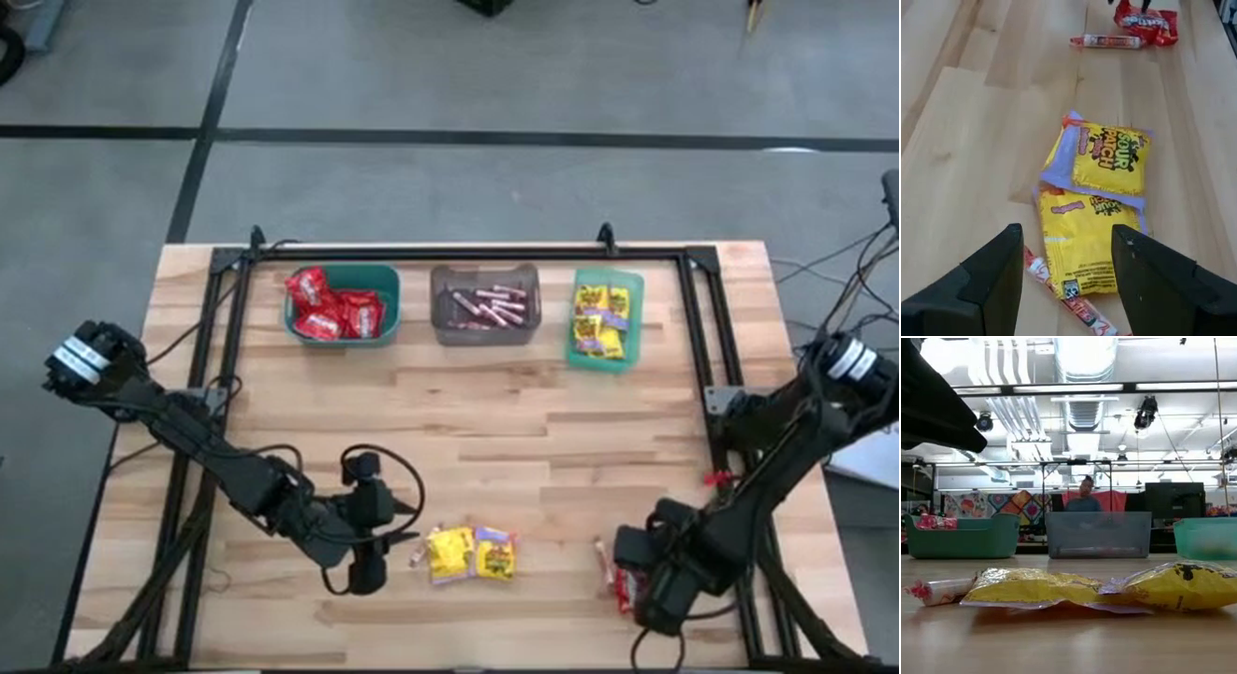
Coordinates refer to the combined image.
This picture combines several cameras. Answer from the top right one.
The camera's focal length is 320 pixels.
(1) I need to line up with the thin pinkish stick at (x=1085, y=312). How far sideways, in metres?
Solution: Right 0.017 metres.
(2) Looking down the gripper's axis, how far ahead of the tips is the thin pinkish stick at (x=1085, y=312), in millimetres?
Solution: 56 millimetres.
